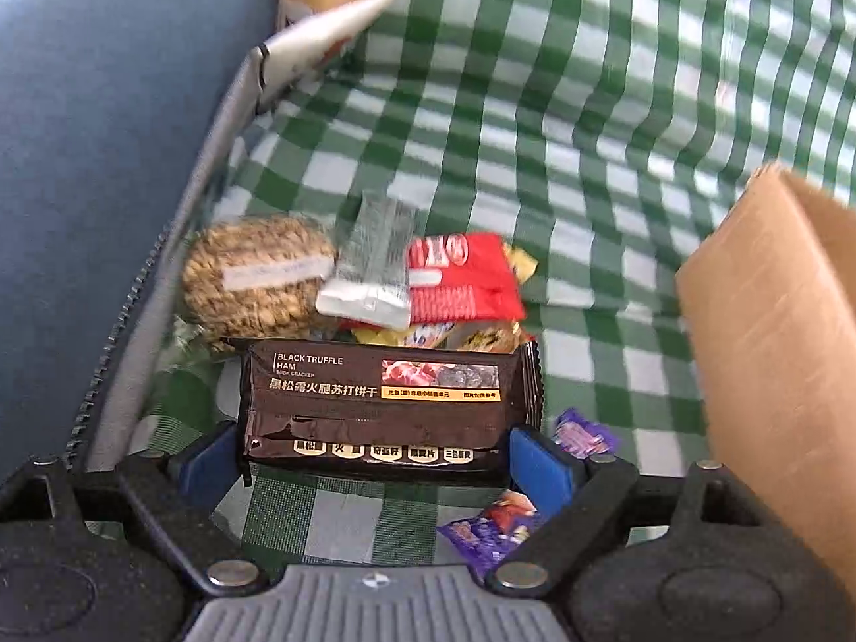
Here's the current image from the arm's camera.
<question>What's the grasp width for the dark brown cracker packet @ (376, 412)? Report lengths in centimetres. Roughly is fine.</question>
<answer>4 cm</answer>
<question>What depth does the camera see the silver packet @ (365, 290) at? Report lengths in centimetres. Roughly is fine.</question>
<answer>21 cm</answer>
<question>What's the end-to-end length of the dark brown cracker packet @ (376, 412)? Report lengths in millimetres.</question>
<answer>88 mm</answer>
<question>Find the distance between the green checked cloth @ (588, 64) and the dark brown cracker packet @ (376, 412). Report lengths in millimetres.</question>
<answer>393 mm</answer>
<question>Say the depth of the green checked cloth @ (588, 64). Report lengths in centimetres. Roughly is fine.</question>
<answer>37 cm</answer>
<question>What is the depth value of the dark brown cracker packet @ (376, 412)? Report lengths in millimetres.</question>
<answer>137 mm</answer>
